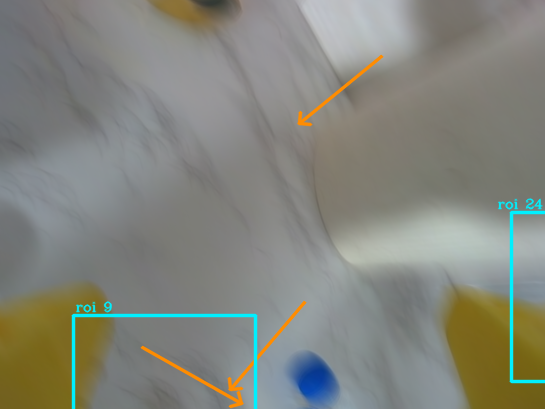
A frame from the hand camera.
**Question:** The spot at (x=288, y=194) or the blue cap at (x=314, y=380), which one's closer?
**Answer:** The blue cap at (x=314, y=380).

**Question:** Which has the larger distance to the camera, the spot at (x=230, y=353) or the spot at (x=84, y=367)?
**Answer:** The spot at (x=230, y=353).

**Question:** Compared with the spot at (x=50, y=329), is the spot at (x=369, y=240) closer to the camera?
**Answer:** Nope.

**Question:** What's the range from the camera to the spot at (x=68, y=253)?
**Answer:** About 17.3 centimetres.

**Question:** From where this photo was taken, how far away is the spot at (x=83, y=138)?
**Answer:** About 19.3 centimetres.

